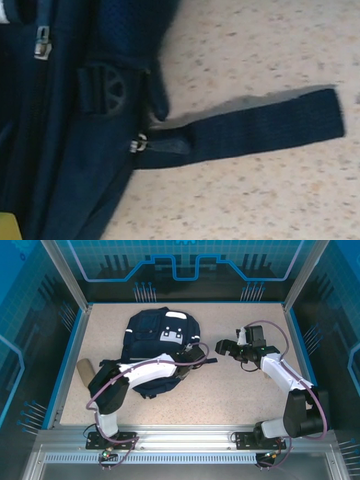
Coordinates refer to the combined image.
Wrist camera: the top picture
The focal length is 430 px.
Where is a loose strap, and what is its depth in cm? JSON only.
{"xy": [253, 125], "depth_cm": 23.5}
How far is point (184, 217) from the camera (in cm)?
25.6
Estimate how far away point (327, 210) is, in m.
0.209
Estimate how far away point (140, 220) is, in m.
0.274
